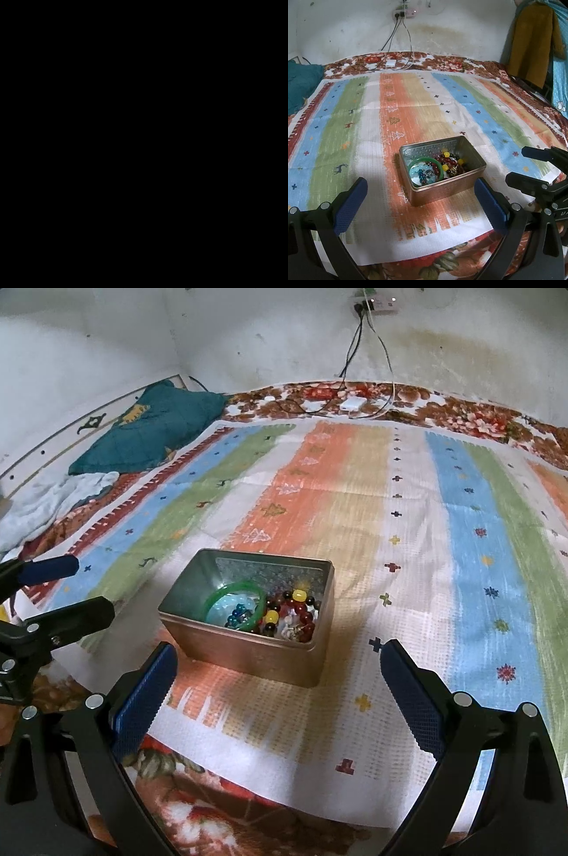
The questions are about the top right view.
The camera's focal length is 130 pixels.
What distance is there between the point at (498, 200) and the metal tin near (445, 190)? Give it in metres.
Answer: About 0.143 m.
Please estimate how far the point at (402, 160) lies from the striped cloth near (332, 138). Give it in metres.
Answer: About 0.251 m.
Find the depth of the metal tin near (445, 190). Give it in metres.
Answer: About 0.209 m.
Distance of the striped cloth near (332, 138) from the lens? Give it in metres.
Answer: About 0.305 m.
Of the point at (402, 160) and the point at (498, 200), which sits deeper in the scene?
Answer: The point at (402, 160).
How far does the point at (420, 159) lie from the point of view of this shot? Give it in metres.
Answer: About 0.277 m.
